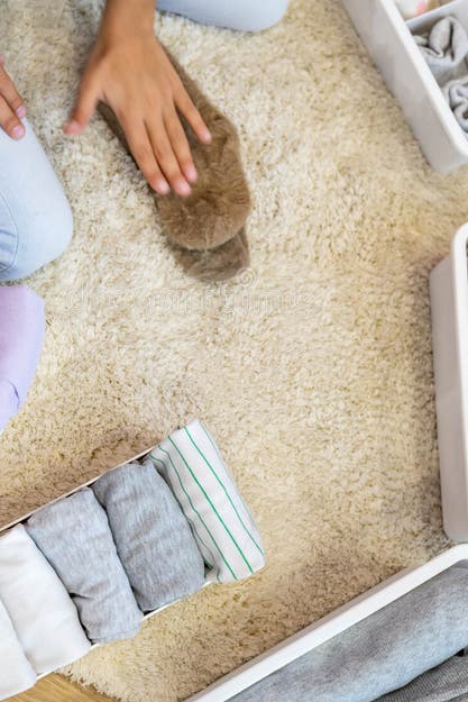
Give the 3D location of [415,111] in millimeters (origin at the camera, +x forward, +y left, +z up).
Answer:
(1197, -240, 315)

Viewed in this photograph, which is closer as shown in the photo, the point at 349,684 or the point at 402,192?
the point at 349,684

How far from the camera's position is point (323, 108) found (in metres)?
1.22

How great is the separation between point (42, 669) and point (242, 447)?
1.14 feet

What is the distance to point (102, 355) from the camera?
3.71ft

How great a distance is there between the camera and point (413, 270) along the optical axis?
1.22m

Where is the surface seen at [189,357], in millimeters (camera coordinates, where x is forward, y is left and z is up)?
(1146, 56, -8)

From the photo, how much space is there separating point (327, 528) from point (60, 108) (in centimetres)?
63

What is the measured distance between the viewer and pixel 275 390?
117 cm

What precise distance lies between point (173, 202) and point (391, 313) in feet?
1.07

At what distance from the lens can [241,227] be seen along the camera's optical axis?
1.13m

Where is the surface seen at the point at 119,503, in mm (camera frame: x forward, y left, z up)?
(995, 124, -164)

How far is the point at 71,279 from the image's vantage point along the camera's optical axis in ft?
3.71

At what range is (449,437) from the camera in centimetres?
115

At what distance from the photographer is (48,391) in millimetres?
1118

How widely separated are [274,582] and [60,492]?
284 millimetres

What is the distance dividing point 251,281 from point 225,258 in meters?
0.06

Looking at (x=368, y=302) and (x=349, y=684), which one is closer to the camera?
(x=349, y=684)

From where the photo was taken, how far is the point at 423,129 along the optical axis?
3.95ft

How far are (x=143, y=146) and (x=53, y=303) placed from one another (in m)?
0.23

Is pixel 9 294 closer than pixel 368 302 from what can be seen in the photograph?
Yes
